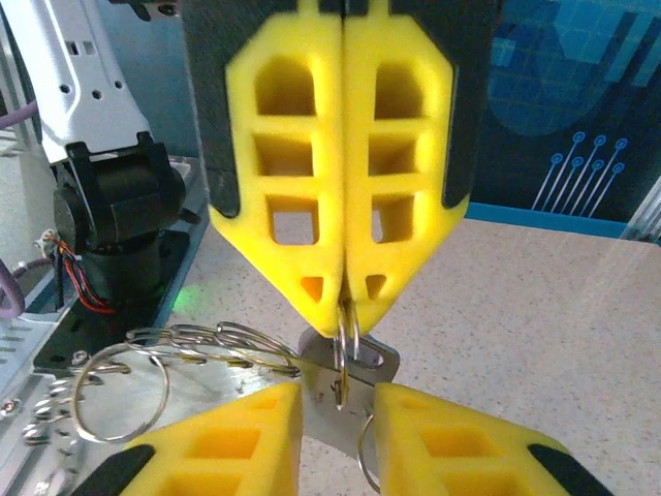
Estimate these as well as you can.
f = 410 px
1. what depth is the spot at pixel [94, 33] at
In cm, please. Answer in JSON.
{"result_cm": 27.1}
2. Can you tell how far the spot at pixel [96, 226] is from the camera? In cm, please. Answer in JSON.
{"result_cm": 28.3}
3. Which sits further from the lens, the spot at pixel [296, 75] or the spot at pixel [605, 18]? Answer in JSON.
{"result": "spot at pixel [605, 18]"}
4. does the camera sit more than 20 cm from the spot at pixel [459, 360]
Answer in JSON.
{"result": true}
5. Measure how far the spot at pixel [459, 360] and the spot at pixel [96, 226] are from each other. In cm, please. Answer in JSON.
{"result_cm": 32.9}
